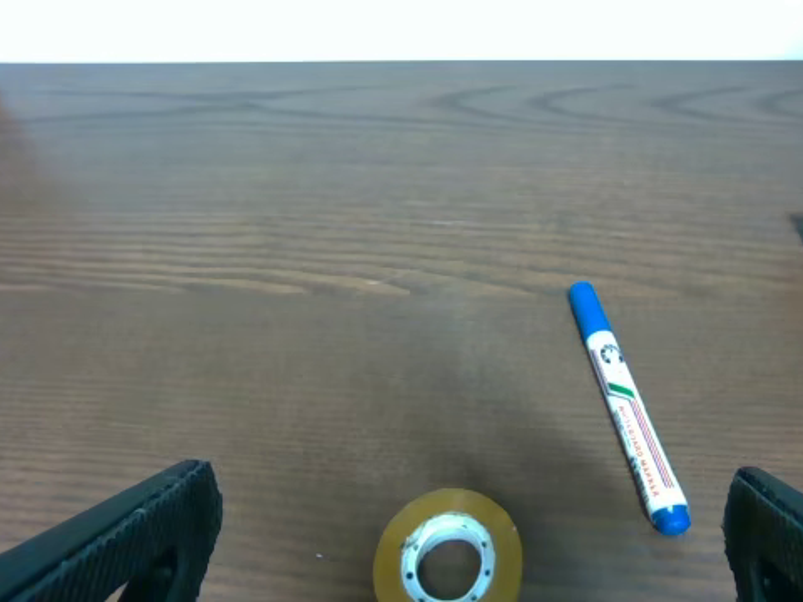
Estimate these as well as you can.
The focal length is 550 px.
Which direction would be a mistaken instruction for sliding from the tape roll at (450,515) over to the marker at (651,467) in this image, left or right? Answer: Left
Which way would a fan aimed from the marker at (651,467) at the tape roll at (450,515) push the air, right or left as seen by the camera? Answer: Left
